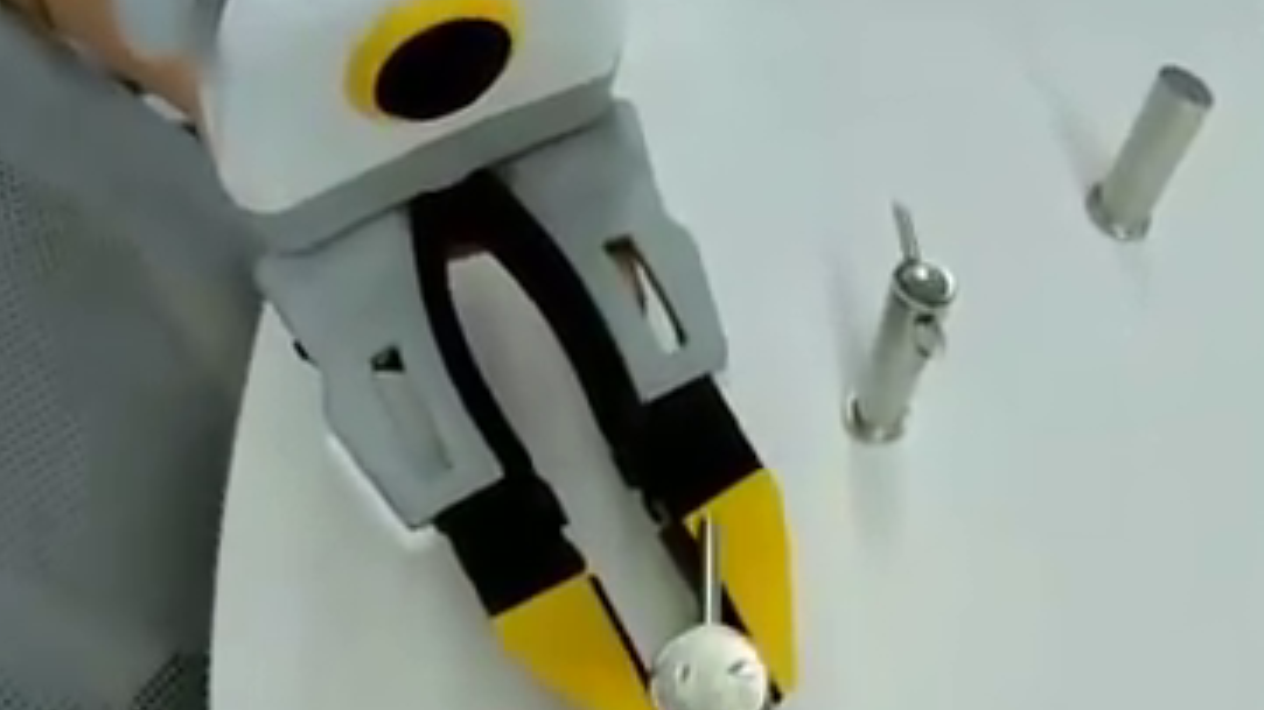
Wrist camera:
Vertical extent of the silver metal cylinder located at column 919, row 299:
6.4 centimetres
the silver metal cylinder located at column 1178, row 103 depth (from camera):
16.9 centimetres
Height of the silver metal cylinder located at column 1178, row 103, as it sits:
6.4 centimetres
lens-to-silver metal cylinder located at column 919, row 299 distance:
14.2 centimetres
